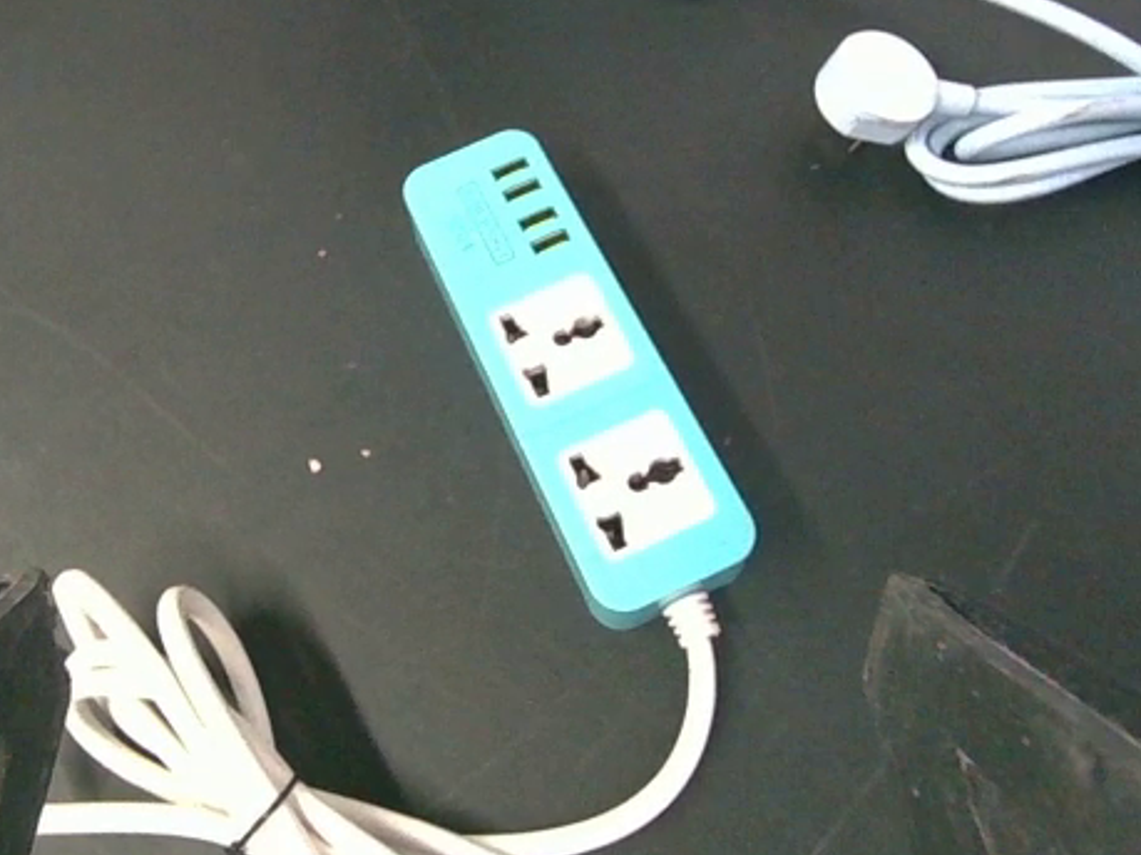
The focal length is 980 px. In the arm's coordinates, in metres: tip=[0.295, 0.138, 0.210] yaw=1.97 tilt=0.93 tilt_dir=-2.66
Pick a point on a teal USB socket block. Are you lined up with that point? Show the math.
Teal USB socket block: at (652, 520)
Spot straight below the gripper: (539, 737)
Error right in the image ≈ 0.035 m
Error up in the image ≈ 0.054 m
Image right, in the arm's axes = (cos(yaw), sin(yaw)) = (cos(1.97), sin(1.97)) = (-0.389, 0.921)
Image up, in the arm's axes = (-sin(yaw), cos(yaw)) = (-0.921, -0.389)
Move = error right × image right + error up × image up = 0.035 × (-0.389, 0.921) + 0.054 × (-0.921, -0.389) = (-0.063, 0.011) m
Goal = tip + move = (0.295, 0.138) + (-0.063, 0.011) = (0.232, 0.149) m
Length of the move = √((-0.063)² + 0.011²) = 0.064 m
Lined up (within 0.02 m)? 0.064 ≥ 0.02, so no
